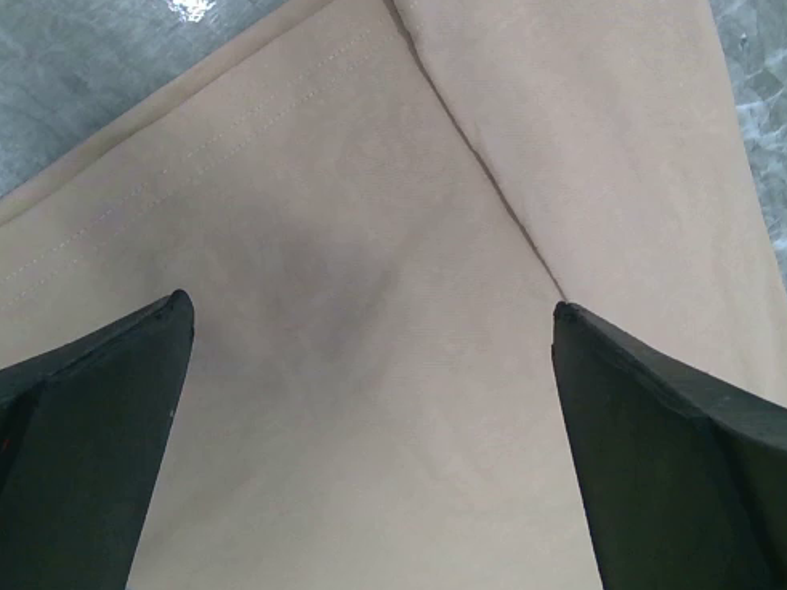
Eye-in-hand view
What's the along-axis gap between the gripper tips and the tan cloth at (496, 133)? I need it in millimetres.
That'd be 112 mm.

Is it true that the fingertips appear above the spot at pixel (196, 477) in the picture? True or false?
True.

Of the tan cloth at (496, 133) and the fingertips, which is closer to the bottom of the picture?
The fingertips are nearer the bottom of the picture than the tan cloth at (496, 133).

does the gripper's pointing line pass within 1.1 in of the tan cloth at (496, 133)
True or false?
false

